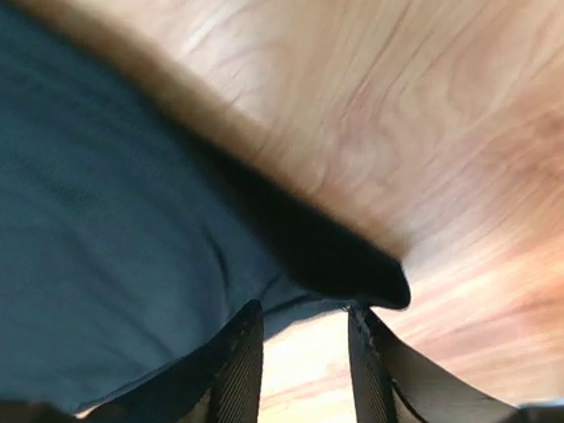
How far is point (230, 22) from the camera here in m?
0.086

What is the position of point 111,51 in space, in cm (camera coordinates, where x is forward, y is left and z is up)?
(9.5, 3.0, 2.8)

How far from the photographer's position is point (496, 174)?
0.336 feet

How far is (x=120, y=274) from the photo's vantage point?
0.163 meters

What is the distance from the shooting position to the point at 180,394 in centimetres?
8.0

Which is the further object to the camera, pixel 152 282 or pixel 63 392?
pixel 63 392

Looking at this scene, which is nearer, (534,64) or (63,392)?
(534,64)

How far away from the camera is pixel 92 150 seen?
0.115m

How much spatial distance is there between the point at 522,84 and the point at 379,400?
0.186 ft

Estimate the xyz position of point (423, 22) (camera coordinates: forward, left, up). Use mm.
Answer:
(79, -22, 29)

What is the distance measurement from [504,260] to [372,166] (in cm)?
4.7

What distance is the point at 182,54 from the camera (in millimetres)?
93

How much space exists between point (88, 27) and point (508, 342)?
14.8 cm

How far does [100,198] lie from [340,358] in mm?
113

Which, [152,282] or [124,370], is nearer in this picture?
[152,282]

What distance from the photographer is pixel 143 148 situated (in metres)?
0.113

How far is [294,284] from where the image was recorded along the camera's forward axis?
0.147 m

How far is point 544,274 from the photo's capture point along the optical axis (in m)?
0.128

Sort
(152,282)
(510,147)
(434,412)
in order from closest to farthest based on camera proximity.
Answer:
(434,412) → (510,147) → (152,282)

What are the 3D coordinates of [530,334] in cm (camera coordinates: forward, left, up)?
(15.6, -7.8, -3.9)

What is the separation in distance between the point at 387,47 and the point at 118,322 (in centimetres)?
15.3

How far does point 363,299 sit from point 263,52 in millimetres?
78

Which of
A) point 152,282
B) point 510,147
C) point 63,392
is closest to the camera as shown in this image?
point 510,147
